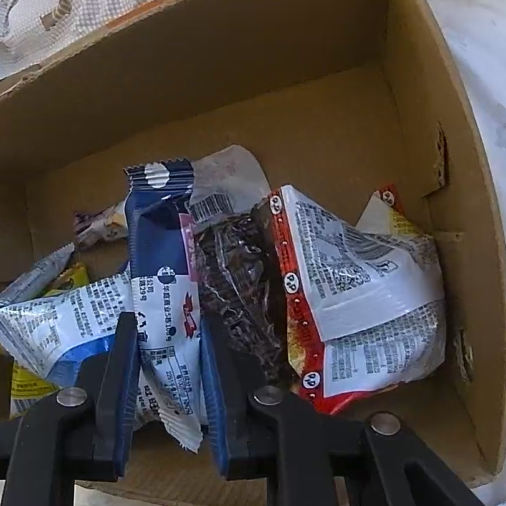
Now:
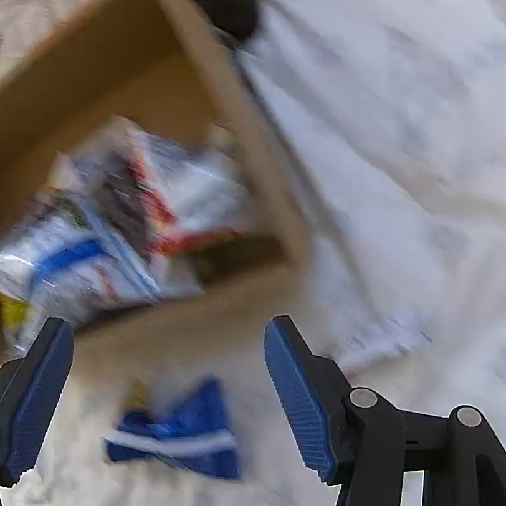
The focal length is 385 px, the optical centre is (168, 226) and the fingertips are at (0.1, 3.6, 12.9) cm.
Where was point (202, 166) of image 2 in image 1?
[382, 270]
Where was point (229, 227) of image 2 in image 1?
[401, 380]
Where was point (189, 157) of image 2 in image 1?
[355, 249]
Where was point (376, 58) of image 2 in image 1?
out of view
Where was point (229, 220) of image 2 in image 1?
[406, 372]
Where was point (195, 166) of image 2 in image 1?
[372, 269]
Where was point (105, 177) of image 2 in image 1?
[201, 229]
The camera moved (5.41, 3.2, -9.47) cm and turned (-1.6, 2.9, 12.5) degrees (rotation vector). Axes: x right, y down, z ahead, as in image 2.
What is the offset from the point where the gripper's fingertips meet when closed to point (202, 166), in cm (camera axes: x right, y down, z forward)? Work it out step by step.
Match in image 1: (382, 270)
Lens distortion: too large to triangulate
Estimated depth ≈ 22.1 cm
Right of the camera = (x − centre x) × depth ÷ focal length = (202 − 168) × 22.1 ÷ 385 = 2.0 cm
Down from the camera = (y − centre y) × depth ÷ focal length = (166 − 226) × 22.1 ÷ 385 = -3.4 cm
Offset = (right, down, depth) − fingertips = (2.0, -3.4, 22.1) − (0.1, 3.6, 12.9) = (1.9, -7.0, 9.2) cm
Would closing now pinch that exact spot? no
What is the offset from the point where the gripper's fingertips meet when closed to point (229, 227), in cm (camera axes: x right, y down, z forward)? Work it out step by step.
Match in image 1: (401, 380)
Lens distortion: too large to triangulate
Estimated depth ≈ 21.2 cm
Right of the camera = (x − centre x) × depth ÷ focal length = (229 − 168) × 21.2 ÷ 385 = 3.4 cm
Down from the camera = (y − centre y) × depth ÷ focal length = (227 − 226) × 21.2 ÷ 385 = 0.1 cm
Offset = (right, down, depth) − fingertips = (3.4, 0.1, 21.2) − (0.1, 3.6, 12.9) = (3.3, -3.5, 8.3) cm
Would closing now pinch that exact spot? no
